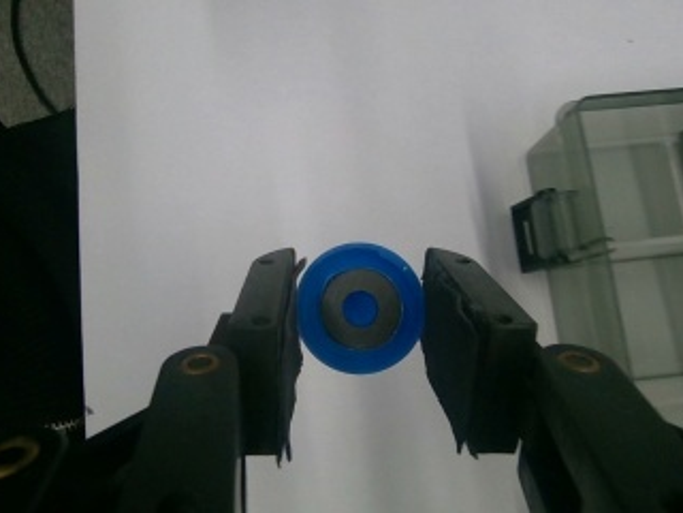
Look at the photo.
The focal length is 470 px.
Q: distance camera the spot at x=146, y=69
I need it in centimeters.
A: 19.1 cm
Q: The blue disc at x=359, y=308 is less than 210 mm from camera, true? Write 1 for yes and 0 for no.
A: 1
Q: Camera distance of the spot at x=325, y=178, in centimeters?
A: 18.8 cm
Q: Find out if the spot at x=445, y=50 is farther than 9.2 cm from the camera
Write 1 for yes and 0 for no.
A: 1
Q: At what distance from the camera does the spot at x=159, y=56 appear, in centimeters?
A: 19.2 cm
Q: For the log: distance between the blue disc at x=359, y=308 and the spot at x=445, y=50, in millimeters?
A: 155 mm
